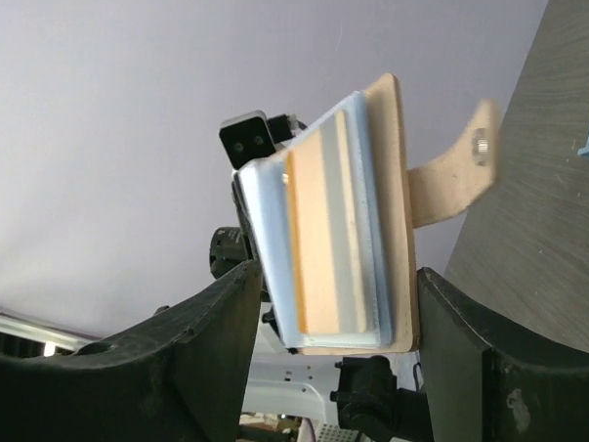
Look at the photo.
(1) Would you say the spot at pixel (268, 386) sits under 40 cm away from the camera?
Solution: no
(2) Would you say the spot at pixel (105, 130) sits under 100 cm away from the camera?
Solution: yes
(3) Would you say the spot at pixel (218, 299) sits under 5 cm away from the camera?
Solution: no
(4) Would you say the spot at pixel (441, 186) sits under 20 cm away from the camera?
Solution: yes
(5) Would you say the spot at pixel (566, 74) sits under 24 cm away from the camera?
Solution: no
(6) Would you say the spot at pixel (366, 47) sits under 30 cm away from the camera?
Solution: no
